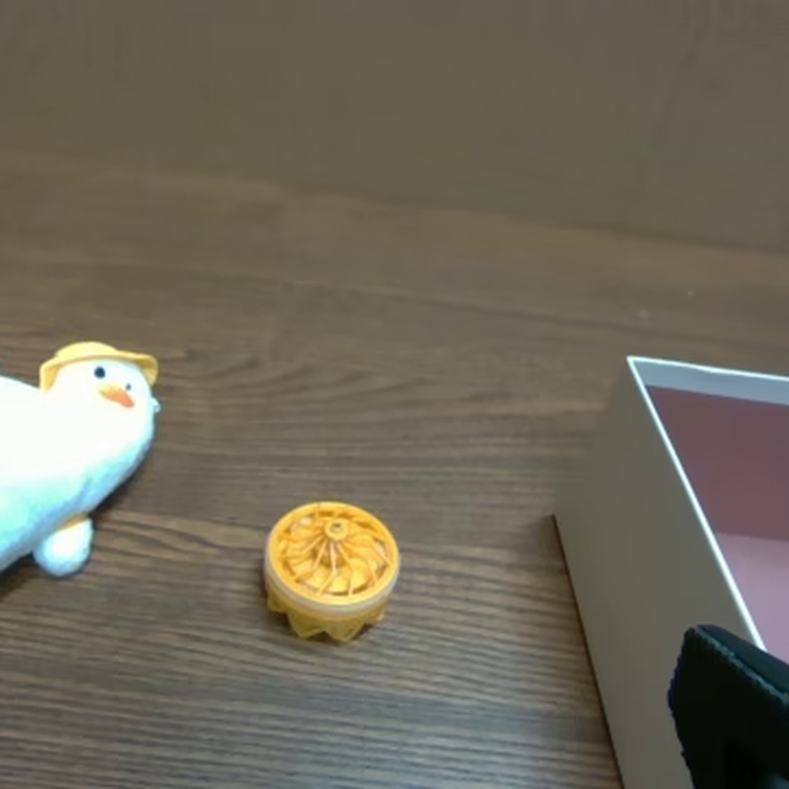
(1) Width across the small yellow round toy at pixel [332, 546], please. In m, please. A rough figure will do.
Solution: Best guess: 0.05m.
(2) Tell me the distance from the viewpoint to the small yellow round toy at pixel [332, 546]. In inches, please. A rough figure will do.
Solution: I'd estimate 11in.
